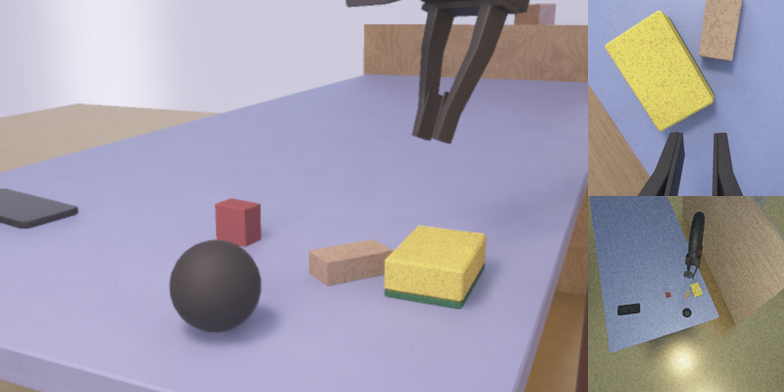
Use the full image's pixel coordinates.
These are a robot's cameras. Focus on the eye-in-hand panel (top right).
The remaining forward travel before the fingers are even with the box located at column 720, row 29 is 11.1 centimetres.
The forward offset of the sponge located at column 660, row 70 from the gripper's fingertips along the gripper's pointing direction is 9.0 centimetres.
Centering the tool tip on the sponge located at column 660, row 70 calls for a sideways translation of 4.3 centimetres to the left.
